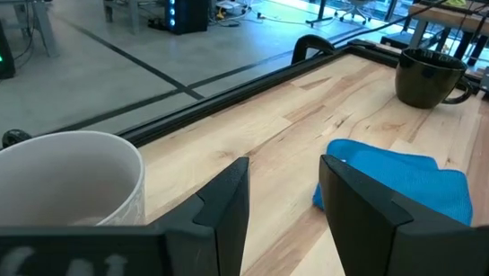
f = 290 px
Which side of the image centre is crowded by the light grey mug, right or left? Left.
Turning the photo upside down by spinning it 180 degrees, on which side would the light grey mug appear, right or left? Right.
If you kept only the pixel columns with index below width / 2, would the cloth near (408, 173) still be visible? No.
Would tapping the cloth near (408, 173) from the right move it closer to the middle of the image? Yes.
